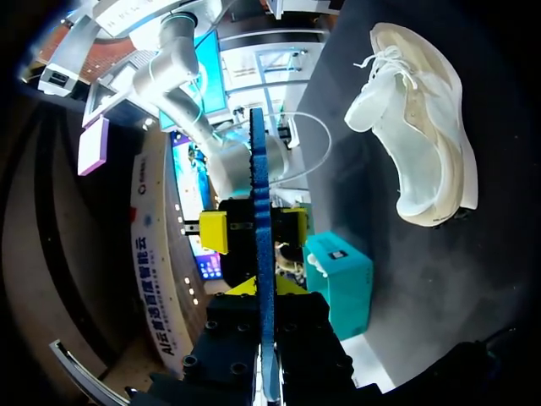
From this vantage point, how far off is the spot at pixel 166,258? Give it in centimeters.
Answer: Close to 434.0 centimeters.
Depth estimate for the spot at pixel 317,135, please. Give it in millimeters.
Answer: 687 millimeters or so.
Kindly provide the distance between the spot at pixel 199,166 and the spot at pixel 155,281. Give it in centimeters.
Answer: Looks like 418.7 centimeters.
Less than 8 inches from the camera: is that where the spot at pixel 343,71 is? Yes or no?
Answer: No.
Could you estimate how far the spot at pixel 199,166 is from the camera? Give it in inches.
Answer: Around 238.0 inches.
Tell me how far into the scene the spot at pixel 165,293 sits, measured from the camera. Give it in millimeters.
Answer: Roughly 4140 millimeters from the viewpoint.
